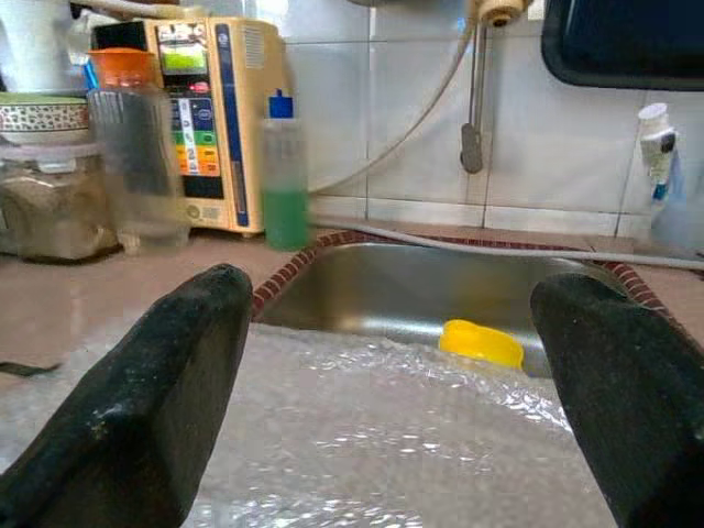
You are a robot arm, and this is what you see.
Say how far the spot at (289, 162) is from the spot at (314, 223). In cm, please. I'd say 15.3 centimetres.
how far away is the spot at (17, 194) from the camera in this shot
In cm, please. It's about 51.3 centimetres away.
Less than 110 centimetres between the lens and the spot at (508, 355)? Yes or no? yes
how much further is the spot at (332, 189) than the spot at (138, 37) from the cam
In cm, please. My estimate is 17.2 centimetres.
how far away is the spot at (289, 162) from the camera in this shot
In cm, please. Its depth is about 55.1 centimetres.
How far does the camera sit from the spot at (314, 223) (cm)? That's 68.8 centimetres.
Need depth of the spot at (287, 393) from the camera. In cm, please. I'd say 27.7 centimetres.
